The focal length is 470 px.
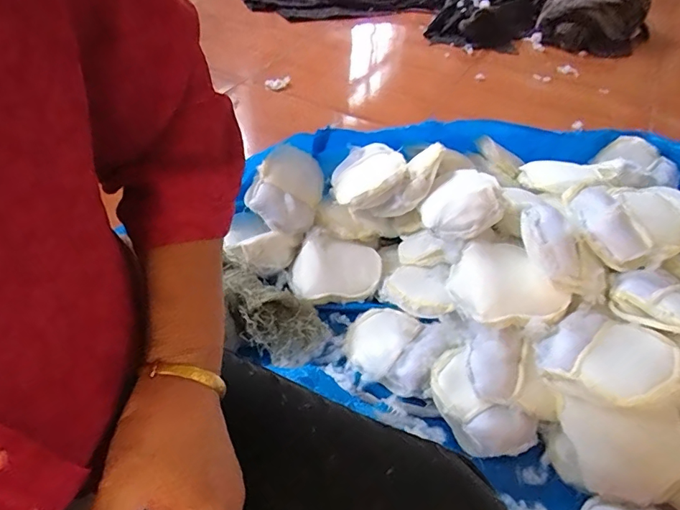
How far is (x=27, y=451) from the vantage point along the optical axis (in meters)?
0.202

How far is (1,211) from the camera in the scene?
17.8 centimetres

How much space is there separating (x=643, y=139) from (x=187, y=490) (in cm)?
126.7

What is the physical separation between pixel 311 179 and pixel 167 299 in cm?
72.8

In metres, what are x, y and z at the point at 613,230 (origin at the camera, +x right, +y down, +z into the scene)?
(0.428, -0.037, 0.741)

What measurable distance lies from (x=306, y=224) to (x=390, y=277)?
0.203m

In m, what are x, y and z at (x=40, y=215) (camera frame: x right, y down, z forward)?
(-0.125, -0.017, 0.195)

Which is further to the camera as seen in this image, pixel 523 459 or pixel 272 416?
pixel 523 459

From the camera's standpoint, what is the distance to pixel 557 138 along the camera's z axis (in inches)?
42.60

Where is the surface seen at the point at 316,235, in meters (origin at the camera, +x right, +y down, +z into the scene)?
(-0.048, -0.039, 0.949)

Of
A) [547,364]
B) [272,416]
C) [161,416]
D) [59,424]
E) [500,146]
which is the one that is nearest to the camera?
[59,424]

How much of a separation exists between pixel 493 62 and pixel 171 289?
6.101ft

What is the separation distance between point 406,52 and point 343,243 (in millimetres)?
1432

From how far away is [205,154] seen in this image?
0.297 metres

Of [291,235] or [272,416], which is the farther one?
[291,235]

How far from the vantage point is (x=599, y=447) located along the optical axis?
0.662m

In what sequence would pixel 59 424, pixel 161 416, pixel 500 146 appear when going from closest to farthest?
1. pixel 59 424
2. pixel 161 416
3. pixel 500 146

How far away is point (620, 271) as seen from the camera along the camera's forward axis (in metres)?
0.741

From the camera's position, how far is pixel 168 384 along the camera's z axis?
0.815 feet

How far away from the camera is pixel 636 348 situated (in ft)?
2.153

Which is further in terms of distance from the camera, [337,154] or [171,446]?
[337,154]

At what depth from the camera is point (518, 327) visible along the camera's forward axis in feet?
2.342

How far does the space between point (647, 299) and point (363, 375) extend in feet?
1.444
